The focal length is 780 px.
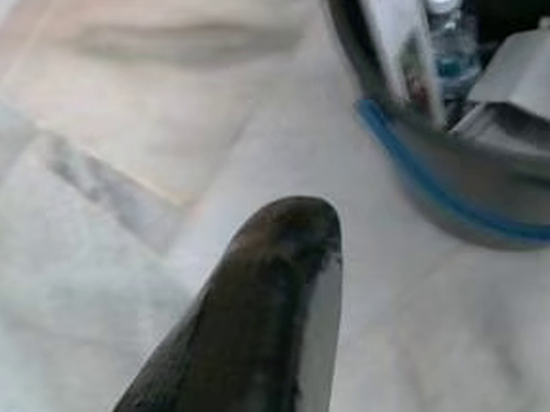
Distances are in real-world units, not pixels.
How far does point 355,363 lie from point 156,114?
33.8 centimetres

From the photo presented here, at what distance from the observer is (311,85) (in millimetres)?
814

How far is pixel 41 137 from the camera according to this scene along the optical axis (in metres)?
0.853

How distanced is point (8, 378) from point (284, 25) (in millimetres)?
453

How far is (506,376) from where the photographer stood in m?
0.686

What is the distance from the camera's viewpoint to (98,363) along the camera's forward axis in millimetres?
759

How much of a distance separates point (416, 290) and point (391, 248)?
1.87 inches

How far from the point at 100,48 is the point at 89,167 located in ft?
0.466

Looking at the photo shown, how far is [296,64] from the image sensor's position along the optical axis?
2.708ft

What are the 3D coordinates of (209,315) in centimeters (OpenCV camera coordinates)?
(-0.6, 0.9, 6.9)

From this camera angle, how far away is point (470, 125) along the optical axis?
0.734 meters

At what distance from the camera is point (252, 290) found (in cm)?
7.0

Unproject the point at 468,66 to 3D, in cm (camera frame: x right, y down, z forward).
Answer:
(18.1, -13.4, 71.4)

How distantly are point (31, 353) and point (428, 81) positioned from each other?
45.9 cm

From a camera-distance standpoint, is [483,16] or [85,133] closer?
[483,16]

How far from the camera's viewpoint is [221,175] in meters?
0.799

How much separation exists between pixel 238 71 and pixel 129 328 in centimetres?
28.9

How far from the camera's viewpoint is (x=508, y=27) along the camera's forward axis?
0.733 m

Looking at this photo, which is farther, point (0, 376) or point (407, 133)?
point (0, 376)

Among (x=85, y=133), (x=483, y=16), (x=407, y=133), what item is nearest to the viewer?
(x=407, y=133)

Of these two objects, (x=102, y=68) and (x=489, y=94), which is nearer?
(x=489, y=94)

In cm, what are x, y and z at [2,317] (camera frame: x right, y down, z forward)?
(-26.8, 10.8, 79.4)

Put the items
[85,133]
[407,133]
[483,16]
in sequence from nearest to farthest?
[407,133], [483,16], [85,133]
